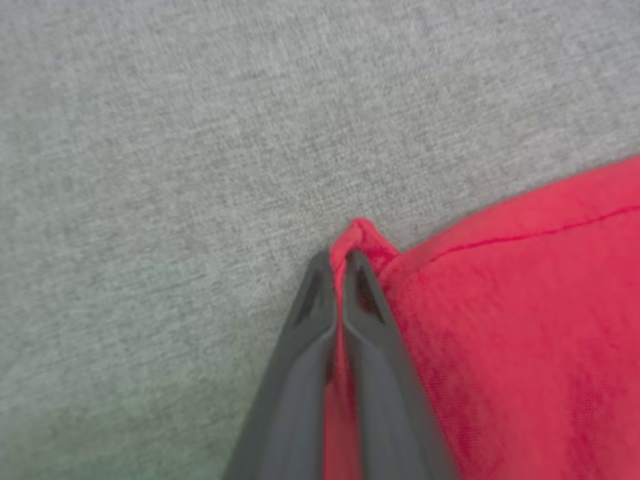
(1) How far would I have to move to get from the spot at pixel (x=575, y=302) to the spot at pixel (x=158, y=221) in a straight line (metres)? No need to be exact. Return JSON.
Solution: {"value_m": 0.10}
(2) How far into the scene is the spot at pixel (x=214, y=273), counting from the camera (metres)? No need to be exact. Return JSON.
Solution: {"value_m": 0.09}
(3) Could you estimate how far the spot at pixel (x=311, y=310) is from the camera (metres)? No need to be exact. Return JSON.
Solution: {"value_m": 0.08}
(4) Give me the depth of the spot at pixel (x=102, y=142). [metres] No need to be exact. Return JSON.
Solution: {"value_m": 0.10}
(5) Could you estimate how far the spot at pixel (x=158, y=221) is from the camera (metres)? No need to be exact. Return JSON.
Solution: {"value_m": 0.10}
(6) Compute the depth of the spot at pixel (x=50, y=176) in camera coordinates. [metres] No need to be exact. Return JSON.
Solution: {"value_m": 0.10}
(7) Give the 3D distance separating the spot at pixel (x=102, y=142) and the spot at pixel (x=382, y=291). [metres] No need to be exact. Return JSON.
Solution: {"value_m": 0.08}
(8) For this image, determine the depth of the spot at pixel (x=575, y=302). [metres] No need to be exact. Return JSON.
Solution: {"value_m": 0.09}
